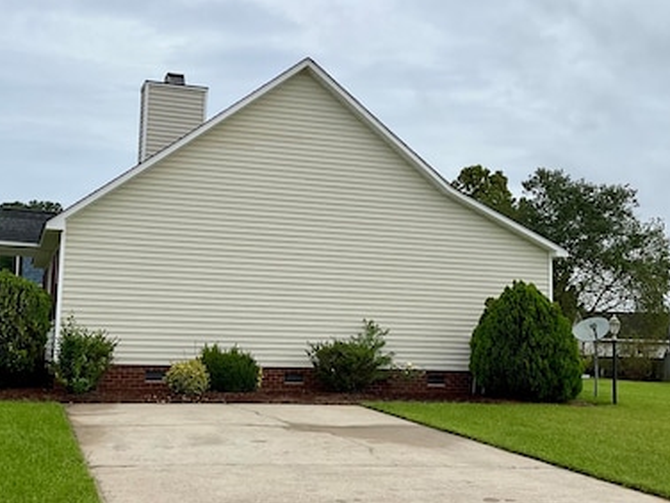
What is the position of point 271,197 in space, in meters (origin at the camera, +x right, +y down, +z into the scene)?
(-1.24, -1.06, 16.78)

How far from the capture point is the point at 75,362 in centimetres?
1437

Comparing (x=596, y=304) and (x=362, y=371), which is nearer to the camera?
(x=362, y=371)

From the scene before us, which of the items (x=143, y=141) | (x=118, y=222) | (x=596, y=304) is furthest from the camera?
(x=596, y=304)

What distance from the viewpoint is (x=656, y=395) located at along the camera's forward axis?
21.8 meters

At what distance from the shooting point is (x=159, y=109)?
2008 cm

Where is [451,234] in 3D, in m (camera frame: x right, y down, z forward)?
(2.41, -0.35, 17.84)

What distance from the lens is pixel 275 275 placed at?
658 inches

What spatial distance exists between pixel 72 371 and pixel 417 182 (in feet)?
25.6

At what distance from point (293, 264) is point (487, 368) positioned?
4.24 metres

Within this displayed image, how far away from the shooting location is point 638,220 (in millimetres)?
48599

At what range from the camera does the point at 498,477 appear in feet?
25.6

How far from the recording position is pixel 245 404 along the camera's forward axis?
583 inches

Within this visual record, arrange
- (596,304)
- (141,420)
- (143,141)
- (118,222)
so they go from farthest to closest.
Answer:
(596,304), (143,141), (118,222), (141,420)

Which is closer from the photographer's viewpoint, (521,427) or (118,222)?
(521,427)

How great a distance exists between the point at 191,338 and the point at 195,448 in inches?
288

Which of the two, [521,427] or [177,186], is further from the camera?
[177,186]

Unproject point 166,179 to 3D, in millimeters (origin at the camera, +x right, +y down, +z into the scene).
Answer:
(-3201, -1373, 16260)

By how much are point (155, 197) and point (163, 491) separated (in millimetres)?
10185

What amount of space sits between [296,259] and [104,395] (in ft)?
14.7

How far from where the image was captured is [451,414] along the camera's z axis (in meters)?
13.4

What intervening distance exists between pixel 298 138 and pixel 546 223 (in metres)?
34.4

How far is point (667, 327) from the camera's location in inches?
1782
